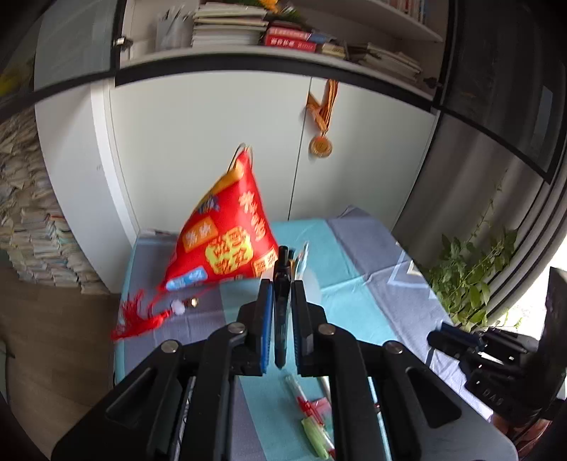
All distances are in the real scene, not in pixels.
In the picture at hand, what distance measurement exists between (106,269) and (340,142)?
93.1 cm

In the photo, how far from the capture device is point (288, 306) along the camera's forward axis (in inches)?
4.72

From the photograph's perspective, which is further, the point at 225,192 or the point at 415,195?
the point at 415,195

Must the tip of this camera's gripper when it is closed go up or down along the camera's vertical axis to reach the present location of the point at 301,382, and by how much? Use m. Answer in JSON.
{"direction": "down", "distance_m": 0.165}

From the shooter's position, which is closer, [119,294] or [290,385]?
[290,385]

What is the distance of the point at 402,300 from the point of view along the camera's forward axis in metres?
0.352

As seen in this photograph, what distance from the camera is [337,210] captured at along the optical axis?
0.788 meters

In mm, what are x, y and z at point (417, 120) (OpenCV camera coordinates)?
(471, -392, 591)

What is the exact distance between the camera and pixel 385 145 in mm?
640

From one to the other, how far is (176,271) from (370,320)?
304 millimetres

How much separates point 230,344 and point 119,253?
74.0 cm

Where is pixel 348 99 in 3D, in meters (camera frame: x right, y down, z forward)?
(0.178, -0.370, 0.509)

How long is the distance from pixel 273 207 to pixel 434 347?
2.030ft

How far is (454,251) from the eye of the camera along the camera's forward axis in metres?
0.474

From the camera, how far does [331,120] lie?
544 millimetres

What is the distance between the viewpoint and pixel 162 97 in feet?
1.266

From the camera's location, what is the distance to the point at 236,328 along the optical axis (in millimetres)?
78

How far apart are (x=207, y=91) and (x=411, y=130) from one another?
66.2 centimetres

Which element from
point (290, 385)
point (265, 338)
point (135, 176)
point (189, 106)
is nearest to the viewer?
point (265, 338)

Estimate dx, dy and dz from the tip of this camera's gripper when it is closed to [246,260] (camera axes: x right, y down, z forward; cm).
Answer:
(-5.2, 0.6, 16.5)

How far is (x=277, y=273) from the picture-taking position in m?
0.124

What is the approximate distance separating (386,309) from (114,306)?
1.052m

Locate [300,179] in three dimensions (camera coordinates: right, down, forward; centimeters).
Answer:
(4.9, -16.0, 66.0)

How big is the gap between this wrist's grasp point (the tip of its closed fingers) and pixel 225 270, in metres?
0.173

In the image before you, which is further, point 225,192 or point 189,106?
point 189,106

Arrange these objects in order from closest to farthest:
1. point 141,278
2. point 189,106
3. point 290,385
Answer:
point 290,385
point 141,278
point 189,106

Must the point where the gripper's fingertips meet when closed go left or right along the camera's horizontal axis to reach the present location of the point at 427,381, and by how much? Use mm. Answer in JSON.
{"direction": "right", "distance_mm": 46}
